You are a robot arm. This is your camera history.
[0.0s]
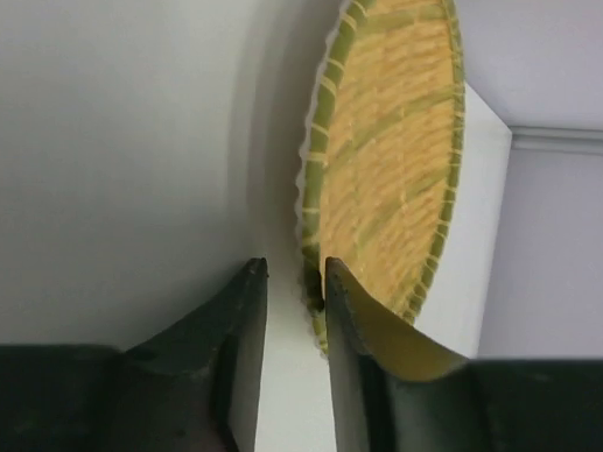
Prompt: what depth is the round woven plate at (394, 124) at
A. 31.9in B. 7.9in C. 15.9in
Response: B

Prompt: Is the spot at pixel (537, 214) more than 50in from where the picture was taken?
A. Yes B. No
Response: B

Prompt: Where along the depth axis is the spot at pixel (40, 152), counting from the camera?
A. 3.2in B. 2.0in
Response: A

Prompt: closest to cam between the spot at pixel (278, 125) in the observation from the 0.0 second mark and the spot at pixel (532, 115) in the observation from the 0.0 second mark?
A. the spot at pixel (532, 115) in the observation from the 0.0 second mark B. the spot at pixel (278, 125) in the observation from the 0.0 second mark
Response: B

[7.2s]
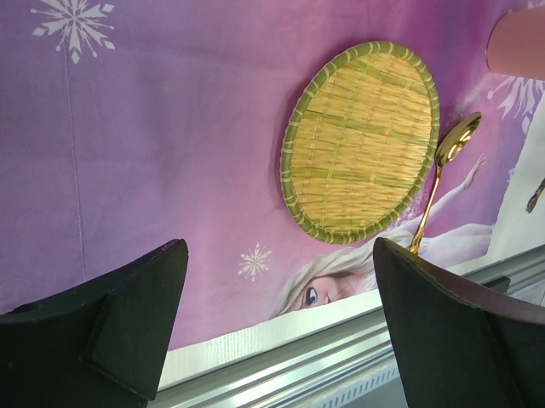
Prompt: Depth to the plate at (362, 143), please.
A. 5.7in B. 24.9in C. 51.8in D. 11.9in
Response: D

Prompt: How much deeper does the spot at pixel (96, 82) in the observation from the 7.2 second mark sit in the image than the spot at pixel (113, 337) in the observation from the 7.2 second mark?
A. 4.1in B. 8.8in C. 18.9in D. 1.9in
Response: A

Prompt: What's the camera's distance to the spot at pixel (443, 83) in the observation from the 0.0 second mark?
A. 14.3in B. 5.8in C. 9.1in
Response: C

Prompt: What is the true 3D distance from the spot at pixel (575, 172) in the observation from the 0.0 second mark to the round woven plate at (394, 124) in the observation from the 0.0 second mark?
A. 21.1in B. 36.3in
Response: A

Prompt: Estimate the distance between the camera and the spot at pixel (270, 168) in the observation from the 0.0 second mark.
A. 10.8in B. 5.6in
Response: B

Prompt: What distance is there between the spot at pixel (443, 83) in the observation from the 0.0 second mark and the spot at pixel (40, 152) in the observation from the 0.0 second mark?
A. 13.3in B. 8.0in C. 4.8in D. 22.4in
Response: B

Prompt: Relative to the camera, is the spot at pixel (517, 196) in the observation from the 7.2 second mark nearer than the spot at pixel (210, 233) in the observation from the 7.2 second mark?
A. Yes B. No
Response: B

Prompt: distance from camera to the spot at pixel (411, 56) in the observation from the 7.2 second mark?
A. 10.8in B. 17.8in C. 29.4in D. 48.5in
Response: A

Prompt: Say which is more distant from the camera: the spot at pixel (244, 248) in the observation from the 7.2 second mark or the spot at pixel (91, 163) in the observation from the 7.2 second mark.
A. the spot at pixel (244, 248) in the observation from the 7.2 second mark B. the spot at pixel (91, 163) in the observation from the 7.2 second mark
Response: A

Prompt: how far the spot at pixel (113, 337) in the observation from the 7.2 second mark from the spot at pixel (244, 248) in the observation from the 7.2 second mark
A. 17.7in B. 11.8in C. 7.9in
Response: C

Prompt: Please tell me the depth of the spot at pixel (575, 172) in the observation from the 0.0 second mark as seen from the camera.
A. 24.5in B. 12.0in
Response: A

